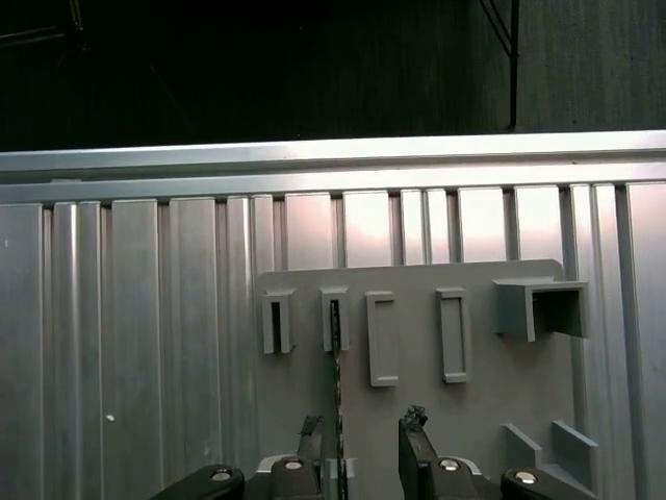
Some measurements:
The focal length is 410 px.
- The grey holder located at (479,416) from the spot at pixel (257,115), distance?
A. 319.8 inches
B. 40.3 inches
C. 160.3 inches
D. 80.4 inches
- B
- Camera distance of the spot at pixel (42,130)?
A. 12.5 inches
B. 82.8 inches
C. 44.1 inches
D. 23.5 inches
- C
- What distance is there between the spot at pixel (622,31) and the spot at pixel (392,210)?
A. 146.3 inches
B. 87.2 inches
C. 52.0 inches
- C
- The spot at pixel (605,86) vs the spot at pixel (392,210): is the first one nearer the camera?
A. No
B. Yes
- A
